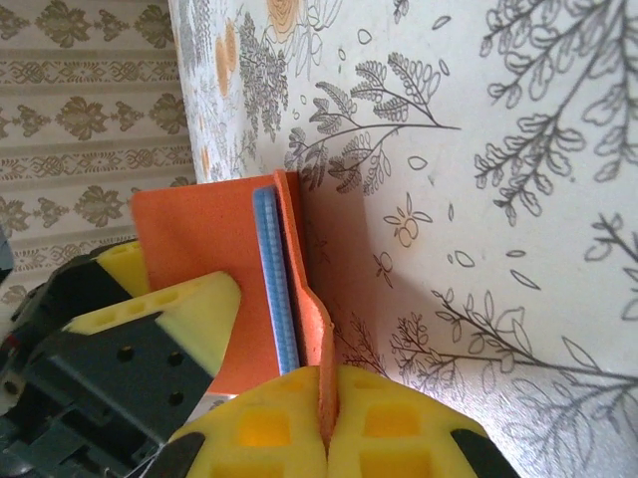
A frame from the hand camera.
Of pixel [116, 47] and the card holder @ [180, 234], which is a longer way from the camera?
pixel [116, 47]
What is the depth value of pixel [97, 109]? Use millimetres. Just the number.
623
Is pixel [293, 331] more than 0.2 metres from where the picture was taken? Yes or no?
No
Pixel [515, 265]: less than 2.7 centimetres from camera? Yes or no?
No
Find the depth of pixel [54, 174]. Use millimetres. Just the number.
610
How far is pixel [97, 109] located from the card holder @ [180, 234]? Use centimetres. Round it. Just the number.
59
